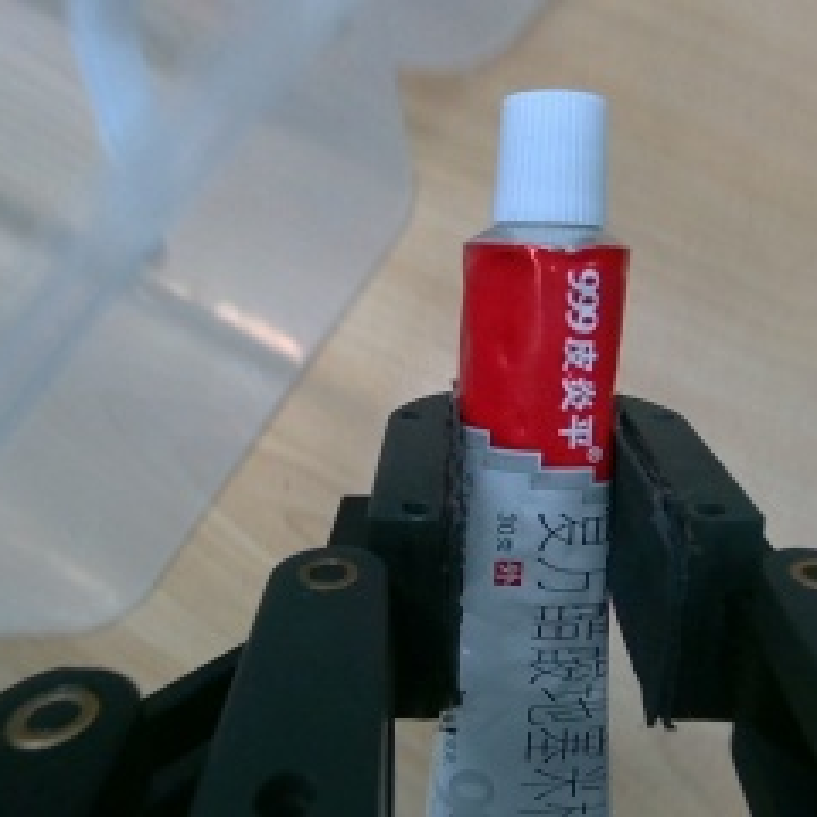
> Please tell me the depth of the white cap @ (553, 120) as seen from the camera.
Maybe 87 millimetres.
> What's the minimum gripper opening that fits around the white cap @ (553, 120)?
About 13 millimetres.
